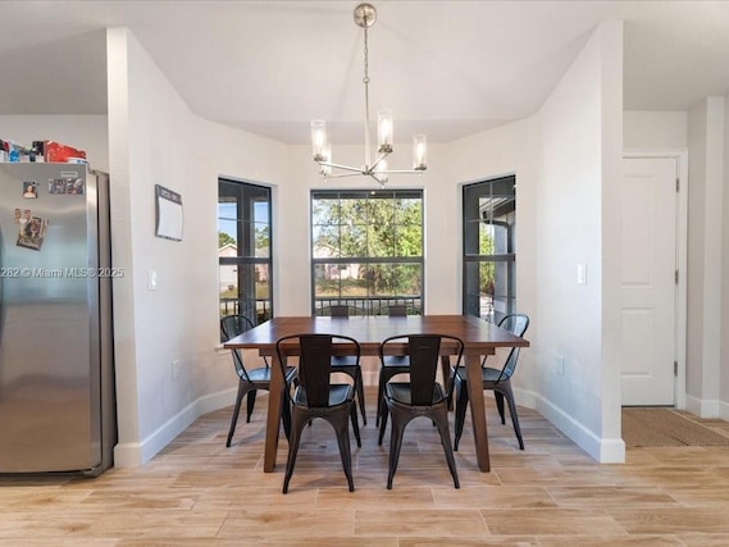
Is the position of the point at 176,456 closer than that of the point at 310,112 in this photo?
Yes

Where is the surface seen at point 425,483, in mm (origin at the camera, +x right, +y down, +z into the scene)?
(340, 1159, 2017)

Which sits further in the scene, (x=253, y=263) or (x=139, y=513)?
(x=253, y=263)

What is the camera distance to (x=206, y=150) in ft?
10.3

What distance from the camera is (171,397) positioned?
2.62 meters

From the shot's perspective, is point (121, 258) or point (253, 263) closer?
point (121, 258)

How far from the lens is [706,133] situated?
282 cm

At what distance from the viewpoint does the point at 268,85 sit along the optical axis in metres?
2.76

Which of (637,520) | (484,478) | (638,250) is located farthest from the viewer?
(638,250)

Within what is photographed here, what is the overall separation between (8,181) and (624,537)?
3.53 metres

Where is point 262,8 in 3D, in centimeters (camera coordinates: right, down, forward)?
(-59, -154, 213)

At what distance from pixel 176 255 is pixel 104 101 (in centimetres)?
138

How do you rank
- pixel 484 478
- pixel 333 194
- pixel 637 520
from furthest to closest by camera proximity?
pixel 333 194
pixel 484 478
pixel 637 520

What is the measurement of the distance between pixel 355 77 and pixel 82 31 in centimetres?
167

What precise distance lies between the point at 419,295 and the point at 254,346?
215 cm

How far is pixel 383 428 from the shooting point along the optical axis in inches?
97.9

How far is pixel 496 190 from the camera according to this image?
11.4ft

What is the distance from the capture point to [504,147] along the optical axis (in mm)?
3294

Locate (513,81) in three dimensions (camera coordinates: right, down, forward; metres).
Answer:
(1.10, -1.42, 2.68)

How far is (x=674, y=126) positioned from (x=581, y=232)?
5.20ft

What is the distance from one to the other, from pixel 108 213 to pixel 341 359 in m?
1.84

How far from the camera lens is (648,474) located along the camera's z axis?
2068 mm

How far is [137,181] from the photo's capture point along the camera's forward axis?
89.8 inches
